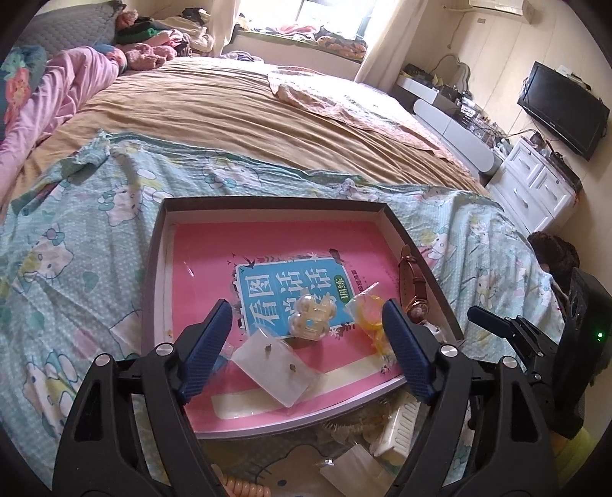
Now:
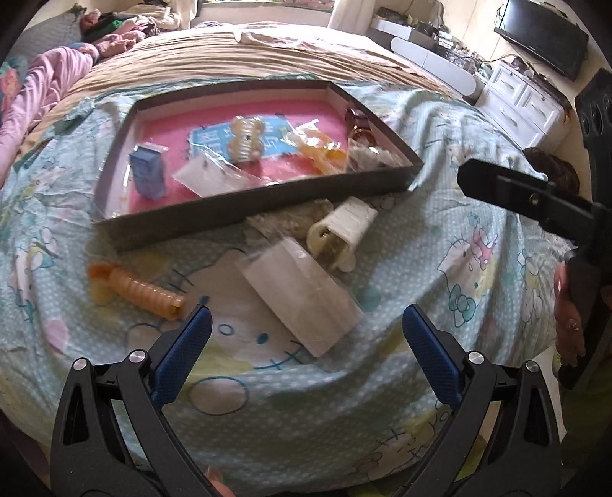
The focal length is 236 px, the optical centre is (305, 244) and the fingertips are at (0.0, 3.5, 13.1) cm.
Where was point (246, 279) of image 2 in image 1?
[322, 474]
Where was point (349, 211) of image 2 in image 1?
[404, 417]
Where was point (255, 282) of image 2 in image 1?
[330, 477]
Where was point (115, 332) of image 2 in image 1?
out of view
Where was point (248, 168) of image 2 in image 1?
[310, 349]
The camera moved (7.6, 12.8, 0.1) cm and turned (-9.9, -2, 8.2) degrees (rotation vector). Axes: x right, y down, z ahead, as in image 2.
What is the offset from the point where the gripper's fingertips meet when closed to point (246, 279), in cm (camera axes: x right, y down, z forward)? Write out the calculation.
In image 1: (322, 474)
Lens distortion: too large to triangulate
Depth by eye ~ 13.9 cm
Right of the camera = (x - centre x) * depth / focal length = (246 - 305) * 13.9 / 236 = -3.5 cm
Down from the camera = (y - centre y) * depth / focal length = (279 - 244) * 13.9 / 236 = 2.1 cm
Offset = (right, down, depth) - fingertips = (-3.5, 2.1, 13.9) - (0.0, 3.5, 13.1) = (-3.5, -1.4, 0.8) cm
Between the fingers? maybe
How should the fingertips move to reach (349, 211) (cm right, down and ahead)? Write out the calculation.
In image 1: (404, 417)
Lens distortion: too large to triangulate
Depth by eye ~ 16.4 cm
Right of the camera = (x - centre x) * depth / focal length = (349 - 305) * 16.4 / 236 = 3.1 cm
Down from the camera = (y - centre y) * depth / focal length = (211 - 244) * 16.4 / 236 = -2.3 cm
Offset = (right, down, depth) - fingertips = (3.1, -2.3, 16.4) - (0.0, 3.5, 13.1) = (3.1, -5.8, 3.3) cm
Between the fingers? no
